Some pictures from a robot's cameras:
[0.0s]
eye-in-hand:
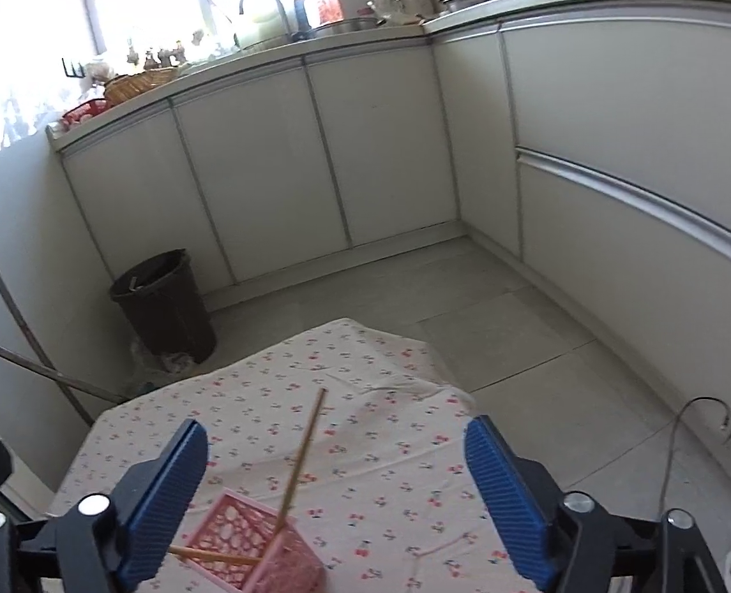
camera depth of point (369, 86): 1.072 m
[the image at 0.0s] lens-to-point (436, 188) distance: 1.286 m
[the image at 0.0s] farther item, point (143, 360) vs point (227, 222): Point (227, 222)
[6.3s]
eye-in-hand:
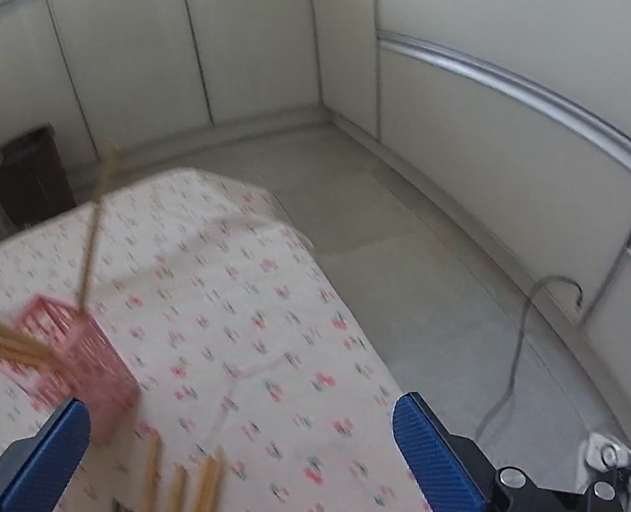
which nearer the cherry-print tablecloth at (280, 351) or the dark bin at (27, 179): The cherry-print tablecloth
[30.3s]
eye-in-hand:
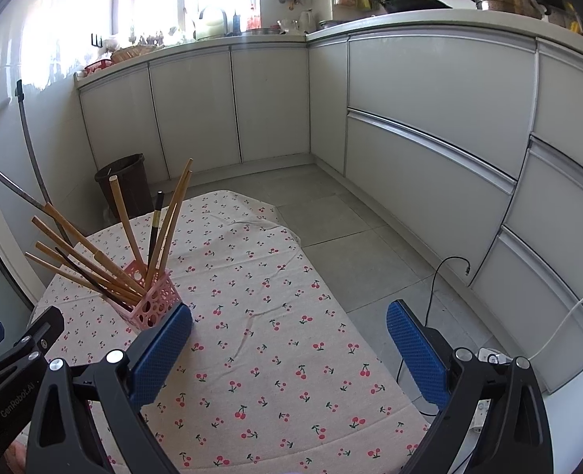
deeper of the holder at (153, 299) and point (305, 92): Point (305, 92)
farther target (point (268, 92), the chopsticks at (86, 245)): Point (268, 92)
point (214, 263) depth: 0.408 m
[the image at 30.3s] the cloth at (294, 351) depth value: 0.279 m
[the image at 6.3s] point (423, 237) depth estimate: 0.859 m
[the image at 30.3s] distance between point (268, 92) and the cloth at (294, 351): 1.190 m
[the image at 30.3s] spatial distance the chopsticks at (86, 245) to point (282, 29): 1.590 m
